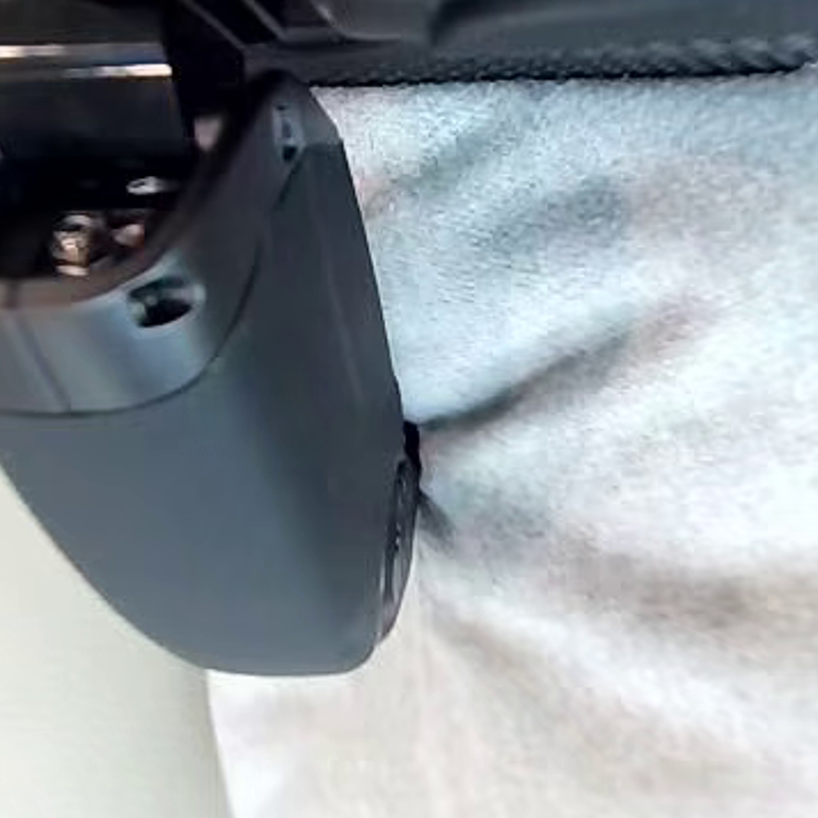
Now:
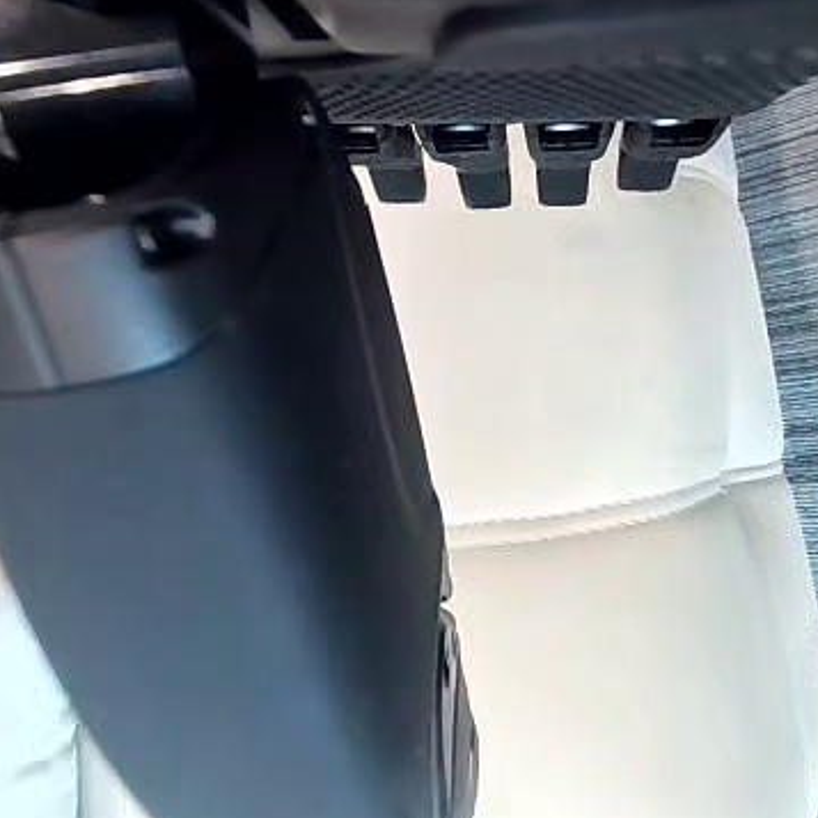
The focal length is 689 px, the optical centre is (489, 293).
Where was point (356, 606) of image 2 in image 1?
on the gripper
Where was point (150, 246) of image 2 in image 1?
on the gripper
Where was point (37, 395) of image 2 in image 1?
on the gripper
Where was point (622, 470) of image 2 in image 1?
out of view
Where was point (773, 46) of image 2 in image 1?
on the gripper
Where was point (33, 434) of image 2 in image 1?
on the gripper
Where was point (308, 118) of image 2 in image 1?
on the gripper
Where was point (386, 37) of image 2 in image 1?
on the gripper
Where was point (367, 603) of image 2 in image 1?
on the gripper
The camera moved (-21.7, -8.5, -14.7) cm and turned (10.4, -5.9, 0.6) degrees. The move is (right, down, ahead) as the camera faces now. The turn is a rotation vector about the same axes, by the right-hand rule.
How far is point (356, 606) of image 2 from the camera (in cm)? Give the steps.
Same point in image 1: it moves with the camera, so can't triangulate
Estimated depth ~ 6.0 cm
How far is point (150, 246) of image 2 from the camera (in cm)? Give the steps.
Same point in image 1: it moves with the camera, so can't triangulate
Estimated depth ~ 4.3 cm
